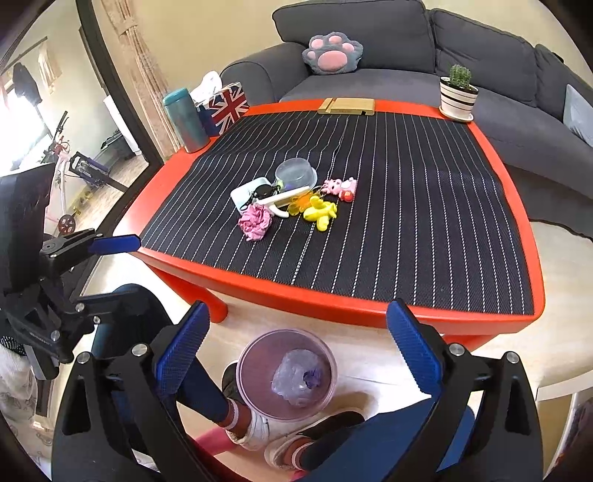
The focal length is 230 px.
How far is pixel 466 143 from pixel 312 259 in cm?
37.9

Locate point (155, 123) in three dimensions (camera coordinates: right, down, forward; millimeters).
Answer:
(-939, -782, 1169)

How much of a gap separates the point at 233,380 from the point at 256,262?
0.490 metres

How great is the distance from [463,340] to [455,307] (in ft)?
0.634

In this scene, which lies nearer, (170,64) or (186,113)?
(186,113)

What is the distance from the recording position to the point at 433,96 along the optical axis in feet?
1.818

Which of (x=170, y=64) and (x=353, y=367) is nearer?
(x=353, y=367)

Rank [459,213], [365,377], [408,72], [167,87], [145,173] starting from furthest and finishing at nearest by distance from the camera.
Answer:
[145,173] > [167,87] > [408,72] > [365,377] > [459,213]

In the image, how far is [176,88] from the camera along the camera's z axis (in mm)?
1077

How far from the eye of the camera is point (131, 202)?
50.31 inches

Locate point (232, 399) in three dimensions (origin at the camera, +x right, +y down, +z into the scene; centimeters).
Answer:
(-15.6, 38.8, 44.2)

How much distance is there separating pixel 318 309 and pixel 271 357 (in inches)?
15.79

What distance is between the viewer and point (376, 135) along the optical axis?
1.203 ft

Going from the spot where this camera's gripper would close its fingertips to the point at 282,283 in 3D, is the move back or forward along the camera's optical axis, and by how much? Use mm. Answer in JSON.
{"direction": "forward", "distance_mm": 100}

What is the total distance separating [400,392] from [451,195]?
1.775 ft

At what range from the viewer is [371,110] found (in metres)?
0.415

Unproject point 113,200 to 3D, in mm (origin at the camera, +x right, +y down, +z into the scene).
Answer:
(-1572, -346, 1484)

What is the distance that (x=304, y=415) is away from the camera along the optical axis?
35.5cm

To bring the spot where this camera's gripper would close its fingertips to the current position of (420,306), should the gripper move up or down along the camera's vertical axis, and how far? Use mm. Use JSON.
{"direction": "down", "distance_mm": 25}

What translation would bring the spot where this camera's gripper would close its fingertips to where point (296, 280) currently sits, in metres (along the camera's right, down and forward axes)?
(-0.001, 0.003, 0.100)

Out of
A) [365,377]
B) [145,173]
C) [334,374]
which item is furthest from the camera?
[145,173]

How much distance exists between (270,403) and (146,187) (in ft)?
1.920

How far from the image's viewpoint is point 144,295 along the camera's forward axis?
0.397 feet

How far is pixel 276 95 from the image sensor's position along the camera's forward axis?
2.312 feet

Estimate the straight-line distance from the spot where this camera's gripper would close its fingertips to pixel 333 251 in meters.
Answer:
0.123

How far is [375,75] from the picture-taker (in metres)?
0.755
